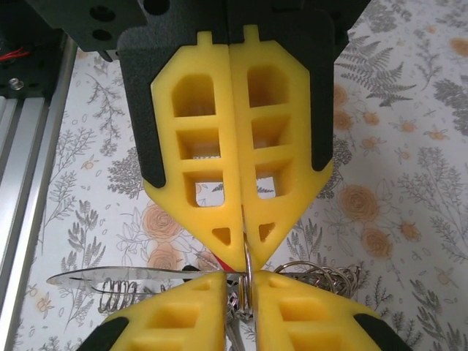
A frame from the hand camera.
Relative to the gripper, the flat silvery blade @ (110, 276) is on the left.
The axial distance from the jaws to the flat silvery blade @ (110, 276) is 11.3 centimetres.
